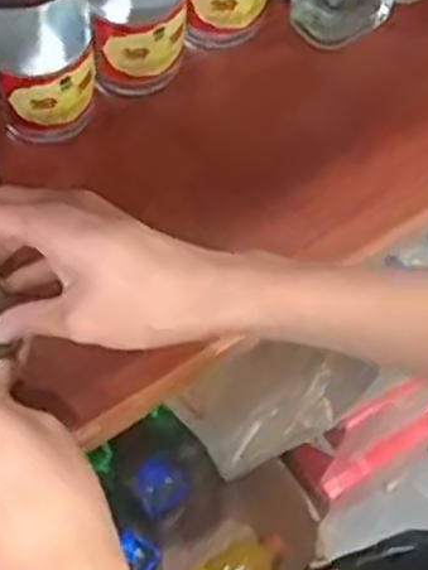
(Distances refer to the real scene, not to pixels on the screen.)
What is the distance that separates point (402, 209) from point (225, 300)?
303 mm

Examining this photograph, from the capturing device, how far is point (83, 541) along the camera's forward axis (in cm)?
44.4

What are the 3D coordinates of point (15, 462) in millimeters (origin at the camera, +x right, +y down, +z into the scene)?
(-99, 89, 461)

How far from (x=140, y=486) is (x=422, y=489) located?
57.8 cm

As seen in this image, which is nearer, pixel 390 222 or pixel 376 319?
pixel 376 319

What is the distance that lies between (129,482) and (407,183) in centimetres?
72.4

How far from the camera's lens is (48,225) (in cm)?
45.5

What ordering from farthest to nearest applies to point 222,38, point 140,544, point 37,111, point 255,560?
point 255,560, point 140,544, point 222,38, point 37,111

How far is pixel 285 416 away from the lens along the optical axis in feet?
3.358

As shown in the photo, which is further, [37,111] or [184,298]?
[37,111]

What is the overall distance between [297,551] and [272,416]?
0.582 m

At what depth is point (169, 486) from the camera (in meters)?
1.301

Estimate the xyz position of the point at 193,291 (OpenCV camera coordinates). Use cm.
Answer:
(-1.0, 0.3, 44.8)

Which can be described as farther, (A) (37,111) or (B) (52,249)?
(A) (37,111)

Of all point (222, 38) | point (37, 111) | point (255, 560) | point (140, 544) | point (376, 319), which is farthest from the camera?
point (255, 560)

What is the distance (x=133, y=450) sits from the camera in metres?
1.296

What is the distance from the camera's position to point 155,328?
0.454m

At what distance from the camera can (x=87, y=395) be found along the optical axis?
0.582 m

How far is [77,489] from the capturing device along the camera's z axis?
1.529 ft

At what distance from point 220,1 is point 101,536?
374 millimetres

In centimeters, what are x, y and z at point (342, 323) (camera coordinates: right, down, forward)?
(6.0, 1.8, 44.3)

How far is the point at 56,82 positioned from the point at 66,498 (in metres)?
0.272

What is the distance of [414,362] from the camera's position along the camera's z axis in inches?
17.56
